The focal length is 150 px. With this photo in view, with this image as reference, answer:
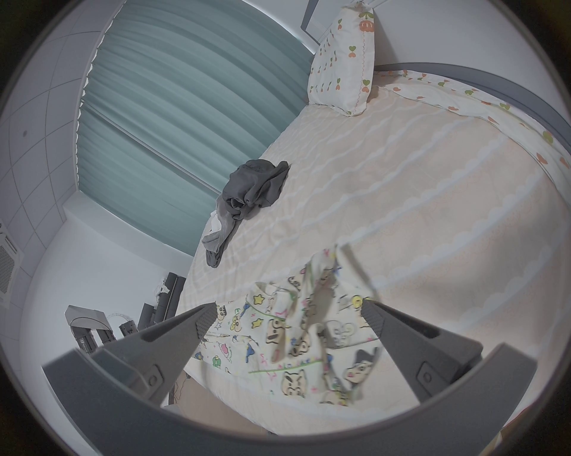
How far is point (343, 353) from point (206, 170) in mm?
1827

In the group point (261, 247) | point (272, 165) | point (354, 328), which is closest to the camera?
point (354, 328)

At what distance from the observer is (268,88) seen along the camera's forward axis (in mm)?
1023

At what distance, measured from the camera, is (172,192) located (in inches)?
64.82

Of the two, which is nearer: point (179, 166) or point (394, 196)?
point (394, 196)

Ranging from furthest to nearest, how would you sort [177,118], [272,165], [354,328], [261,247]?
[177,118] → [272,165] → [261,247] → [354,328]

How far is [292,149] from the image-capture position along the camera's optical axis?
0.645 meters

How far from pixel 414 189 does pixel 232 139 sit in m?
1.549

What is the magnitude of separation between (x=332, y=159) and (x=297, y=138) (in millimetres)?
412

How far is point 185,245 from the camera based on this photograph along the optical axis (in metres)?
2.377

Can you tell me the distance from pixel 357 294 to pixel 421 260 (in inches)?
3.43

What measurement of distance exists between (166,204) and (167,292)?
54.90 inches

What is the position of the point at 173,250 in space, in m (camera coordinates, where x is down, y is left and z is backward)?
(0.394, 2.003, -2.371)

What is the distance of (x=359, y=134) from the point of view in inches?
12.95

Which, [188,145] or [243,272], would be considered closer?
[243,272]

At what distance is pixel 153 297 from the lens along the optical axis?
1.892m

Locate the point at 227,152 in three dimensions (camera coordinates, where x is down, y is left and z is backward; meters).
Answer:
(-0.764, 0.581, -1.394)

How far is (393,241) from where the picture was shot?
17.5cm

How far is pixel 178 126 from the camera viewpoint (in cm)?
113.5

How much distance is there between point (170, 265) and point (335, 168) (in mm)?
2916

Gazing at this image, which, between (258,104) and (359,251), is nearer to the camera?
(359,251)

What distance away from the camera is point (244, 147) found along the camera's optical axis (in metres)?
1.373

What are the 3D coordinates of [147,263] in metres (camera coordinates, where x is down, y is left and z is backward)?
(0.572, 2.261, -1.974)
